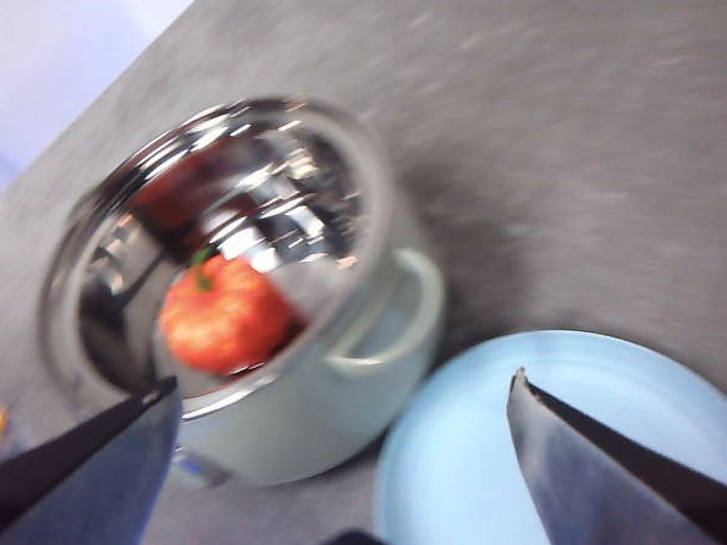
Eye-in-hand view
[request] Looking at the gripper, is the speckled orange-red pumpkin off to its left or its right? Tell me briefly.
[reply] To bring the tool in line with the speckled orange-red pumpkin, nudge it left.
[request] After a 40 centimeters push forward along its pointing axis, is the end effector still shy of the speckled orange-red pumpkin?
[reply] No
